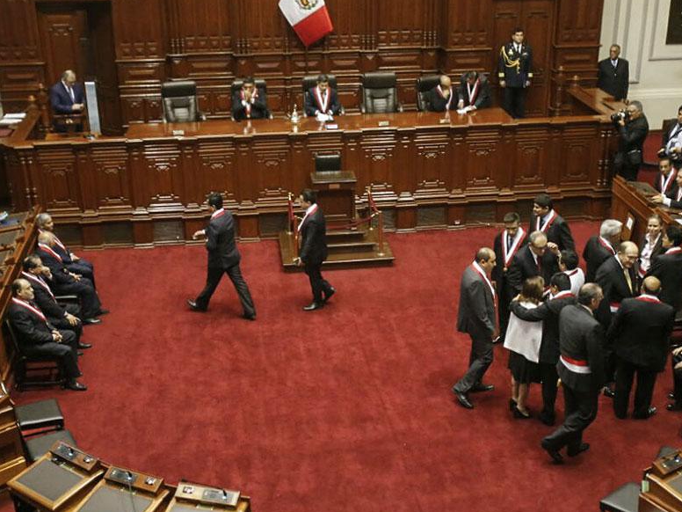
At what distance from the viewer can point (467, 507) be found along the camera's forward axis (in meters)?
6.52

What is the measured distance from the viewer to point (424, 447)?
724 cm

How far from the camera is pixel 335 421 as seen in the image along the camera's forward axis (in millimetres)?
7602

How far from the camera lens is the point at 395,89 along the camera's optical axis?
13264 mm

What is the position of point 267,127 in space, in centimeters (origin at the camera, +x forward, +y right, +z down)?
(1154, -97, -170)

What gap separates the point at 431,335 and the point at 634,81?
859cm

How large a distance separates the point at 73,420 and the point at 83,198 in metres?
4.19

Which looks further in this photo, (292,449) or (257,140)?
(257,140)

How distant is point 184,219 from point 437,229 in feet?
11.0

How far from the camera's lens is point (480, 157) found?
1162 cm

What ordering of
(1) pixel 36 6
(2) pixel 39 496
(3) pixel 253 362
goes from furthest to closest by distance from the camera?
(1) pixel 36 6
(3) pixel 253 362
(2) pixel 39 496

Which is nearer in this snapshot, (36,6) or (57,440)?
(57,440)

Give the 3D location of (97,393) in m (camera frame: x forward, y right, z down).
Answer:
(8.10, -2.27, 1.28)

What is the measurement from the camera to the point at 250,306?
30.7 feet

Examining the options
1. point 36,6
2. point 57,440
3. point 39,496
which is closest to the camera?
point 39,496

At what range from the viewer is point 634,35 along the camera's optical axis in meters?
15.1

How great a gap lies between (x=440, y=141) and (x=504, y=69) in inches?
121

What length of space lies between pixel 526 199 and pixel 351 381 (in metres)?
4.69

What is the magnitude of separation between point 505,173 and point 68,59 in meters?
7.24

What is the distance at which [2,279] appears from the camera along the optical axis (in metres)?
8.56

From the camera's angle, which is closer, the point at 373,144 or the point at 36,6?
the point at 373,144

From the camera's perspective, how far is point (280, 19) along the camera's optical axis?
14066 millimetres

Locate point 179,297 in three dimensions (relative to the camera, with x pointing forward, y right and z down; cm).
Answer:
(997, -185, 48)
